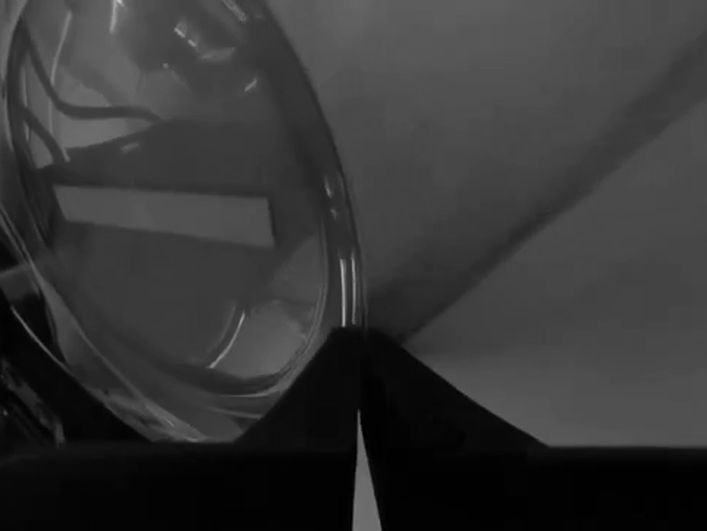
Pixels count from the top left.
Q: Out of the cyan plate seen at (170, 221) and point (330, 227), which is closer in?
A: Point (330, 227).
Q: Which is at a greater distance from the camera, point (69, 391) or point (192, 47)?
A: Point (69, 391) lies farther out.
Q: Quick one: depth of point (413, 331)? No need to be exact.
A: Looks like 10 cm.
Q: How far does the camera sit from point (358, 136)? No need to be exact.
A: 9 cm, roughly.
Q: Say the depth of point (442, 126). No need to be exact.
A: Somewhere near 8 cm.
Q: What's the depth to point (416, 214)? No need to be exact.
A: That's 9 cm.
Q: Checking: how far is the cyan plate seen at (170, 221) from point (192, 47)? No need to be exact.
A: Around 5 cm, point to point.
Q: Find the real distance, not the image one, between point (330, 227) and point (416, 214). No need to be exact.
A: 2 cm or so.
